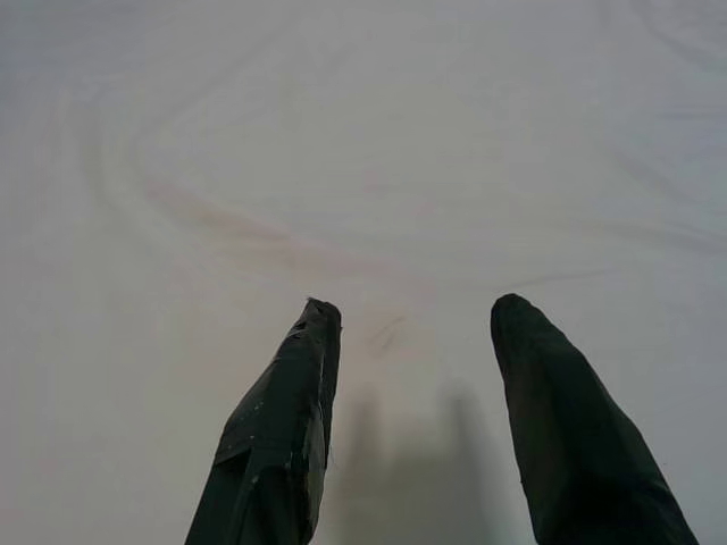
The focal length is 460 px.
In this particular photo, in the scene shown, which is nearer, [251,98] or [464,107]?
[464,107]

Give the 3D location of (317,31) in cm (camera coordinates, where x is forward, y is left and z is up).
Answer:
(43.8, 5.0, 22.8)

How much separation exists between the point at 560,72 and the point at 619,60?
0.041m

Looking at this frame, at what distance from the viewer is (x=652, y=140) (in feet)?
0.919

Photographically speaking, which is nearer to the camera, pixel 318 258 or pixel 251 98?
pixel 318 258

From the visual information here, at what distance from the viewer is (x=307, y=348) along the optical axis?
0.081 meters

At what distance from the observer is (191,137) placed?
38.3cm

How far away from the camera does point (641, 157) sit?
0.275 m

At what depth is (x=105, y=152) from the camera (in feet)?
1.303

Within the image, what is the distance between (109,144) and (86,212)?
8.0 cm

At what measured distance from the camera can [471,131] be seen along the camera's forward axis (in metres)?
0.316

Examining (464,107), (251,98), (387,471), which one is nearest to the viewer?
(387,471)

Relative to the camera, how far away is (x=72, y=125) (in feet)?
1.425

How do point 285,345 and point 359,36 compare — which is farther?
point 359,36

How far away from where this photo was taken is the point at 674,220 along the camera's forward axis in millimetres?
247

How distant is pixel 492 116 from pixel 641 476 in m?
0.296

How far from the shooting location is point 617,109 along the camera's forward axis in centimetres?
30.2

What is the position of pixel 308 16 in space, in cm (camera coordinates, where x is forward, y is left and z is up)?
(45.7, 6.1, 25.3)

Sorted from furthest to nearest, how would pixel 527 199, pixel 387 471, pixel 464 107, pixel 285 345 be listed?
pixel 464 107, pixel 527 199, pixel 387 471, pixel 285 345

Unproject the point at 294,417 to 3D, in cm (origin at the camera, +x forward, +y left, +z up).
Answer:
(6.7, 1.1, -2.1)

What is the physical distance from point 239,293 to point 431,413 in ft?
0.453

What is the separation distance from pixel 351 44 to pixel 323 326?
385 mm

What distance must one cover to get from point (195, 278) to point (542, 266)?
0.686ft
